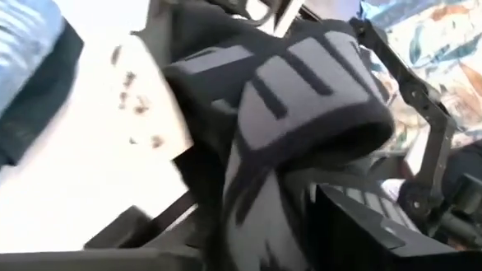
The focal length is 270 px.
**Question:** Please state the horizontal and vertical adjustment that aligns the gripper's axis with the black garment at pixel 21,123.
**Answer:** left by 29.4cm, down by 2.3cm

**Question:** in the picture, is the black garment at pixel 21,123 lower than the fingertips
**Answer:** no

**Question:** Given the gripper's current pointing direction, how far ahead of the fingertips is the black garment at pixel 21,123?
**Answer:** about 21.6cm

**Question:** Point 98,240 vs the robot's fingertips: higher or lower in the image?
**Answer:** lower

